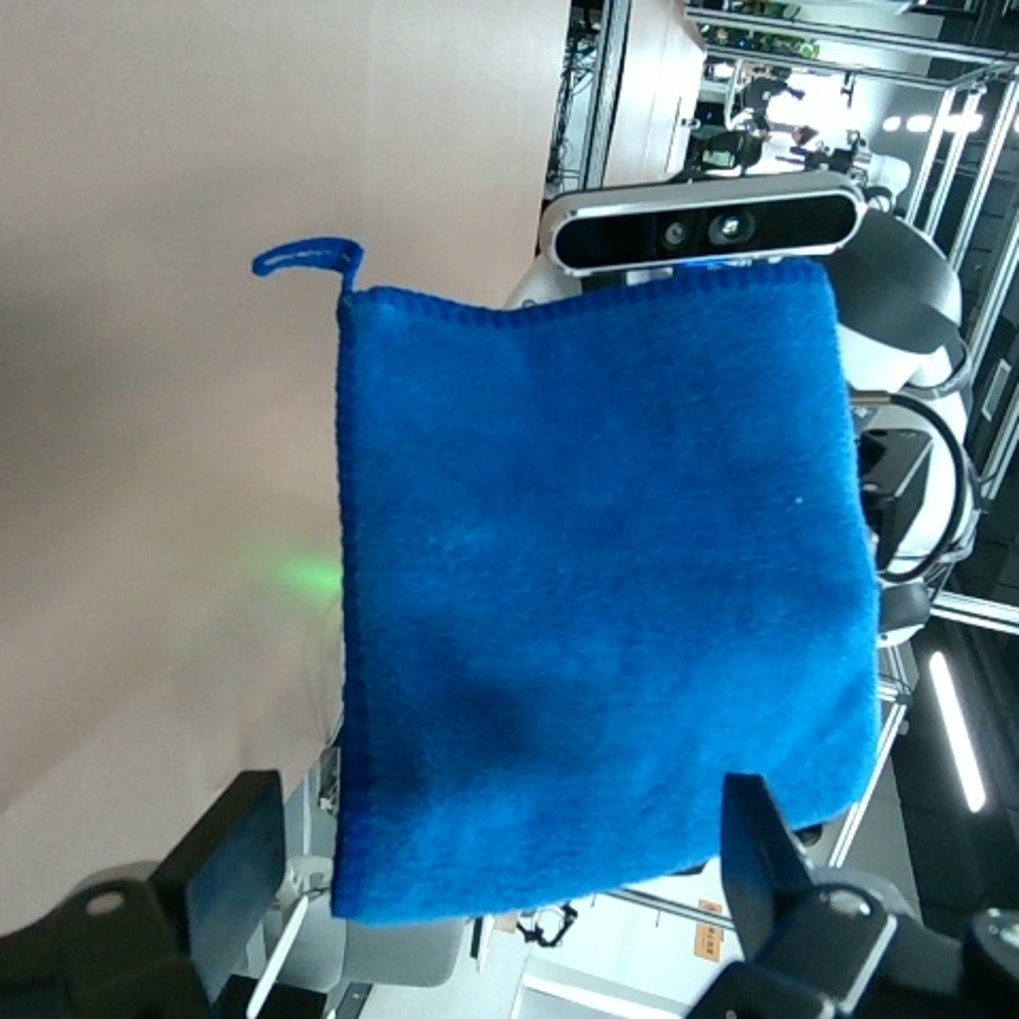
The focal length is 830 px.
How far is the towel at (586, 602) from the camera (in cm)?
16.5
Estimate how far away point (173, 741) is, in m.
0.695
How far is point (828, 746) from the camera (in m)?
0.166
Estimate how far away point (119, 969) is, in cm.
9.1
